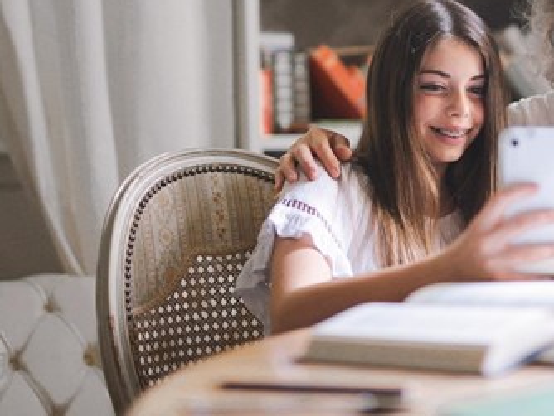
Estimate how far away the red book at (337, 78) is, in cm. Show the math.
Edges: (327, 46), (327, 118)
Actual size ≈ 17.5 cm
Size in the image = 118 - 46 = 72 px
Focal length ≈ 1220 px
Depth = focal length × actual size / size in the image = 1220 × 17.5 / 72 = 296.5 cm
